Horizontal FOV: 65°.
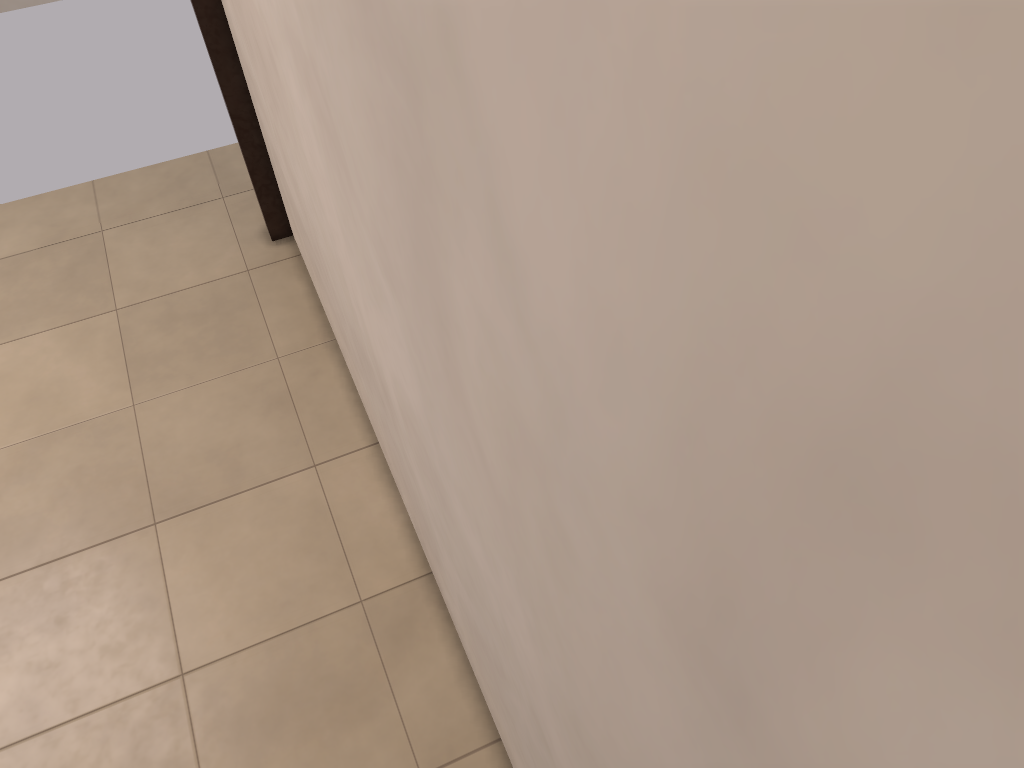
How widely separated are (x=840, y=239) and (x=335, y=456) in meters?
1.97

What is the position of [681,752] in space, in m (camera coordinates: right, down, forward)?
(0.097, 0.211, 0.463)

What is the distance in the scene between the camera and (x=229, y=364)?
2.28 m

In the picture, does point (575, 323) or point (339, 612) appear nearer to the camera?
point (575, 323)

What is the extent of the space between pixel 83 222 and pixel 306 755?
6.423ft

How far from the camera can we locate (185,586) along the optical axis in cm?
185.7

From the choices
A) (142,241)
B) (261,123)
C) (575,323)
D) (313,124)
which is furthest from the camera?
(142,241)

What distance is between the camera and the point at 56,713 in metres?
1.68

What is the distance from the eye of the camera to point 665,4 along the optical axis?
22.8 centimetres

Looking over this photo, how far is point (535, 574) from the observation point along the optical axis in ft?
2.28

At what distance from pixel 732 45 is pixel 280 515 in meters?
1.91

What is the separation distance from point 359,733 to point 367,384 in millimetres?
722

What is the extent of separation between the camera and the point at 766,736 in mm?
338

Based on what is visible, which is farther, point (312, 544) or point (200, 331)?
point (200, 331)

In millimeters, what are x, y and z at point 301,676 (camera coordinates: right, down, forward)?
(-447, 621, 1719)

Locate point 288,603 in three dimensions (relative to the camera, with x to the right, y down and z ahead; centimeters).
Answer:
(-50.4, 49.5, 182.4)

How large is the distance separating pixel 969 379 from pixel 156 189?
9.904ft

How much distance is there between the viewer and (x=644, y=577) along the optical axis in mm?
419

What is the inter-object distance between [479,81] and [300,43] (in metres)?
0.65

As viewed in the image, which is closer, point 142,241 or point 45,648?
point 45,648

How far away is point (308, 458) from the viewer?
2072 mm

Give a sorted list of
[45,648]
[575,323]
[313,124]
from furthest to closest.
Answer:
[45,648]
[313,124]
[575,323]

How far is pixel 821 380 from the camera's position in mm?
219
